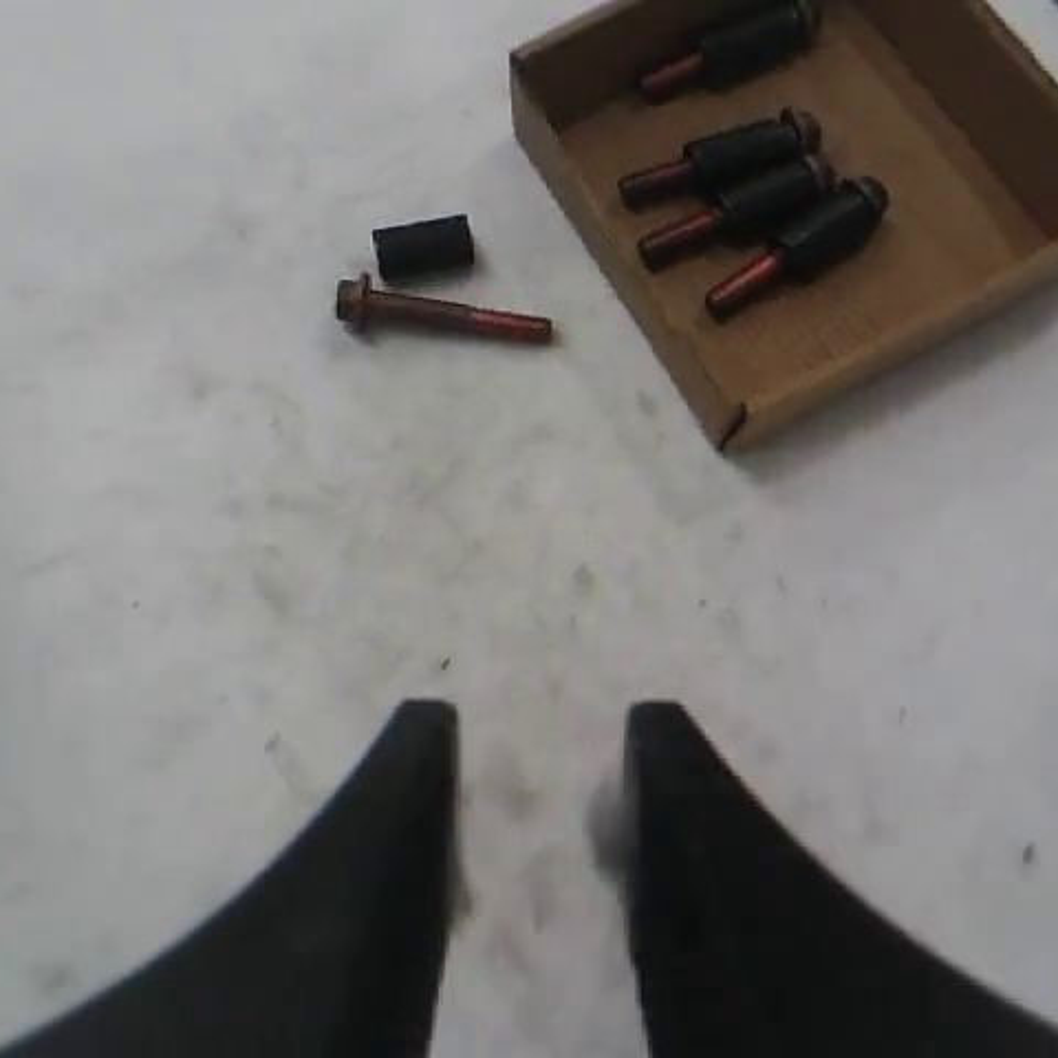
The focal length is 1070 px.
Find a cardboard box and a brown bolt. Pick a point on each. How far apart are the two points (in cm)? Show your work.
Cardboard box: pixel (931, 100), depth ~ 40.8 cm
Brown bolt: pixel (362, 307), depth ~ 36.4 cm
Offset in the image plane ~ 22.3 cm
Depth offset = 40.8 - 36.4 = 4.4 cm
Straight-line distance = sqrt(offset in the image plane**2 + depth offset**2) = sqrt(22.3**2 + 4.4**2) = 22.7 cm
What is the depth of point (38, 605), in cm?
34.0
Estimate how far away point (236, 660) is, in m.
0.335
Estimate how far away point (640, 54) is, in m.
0.395
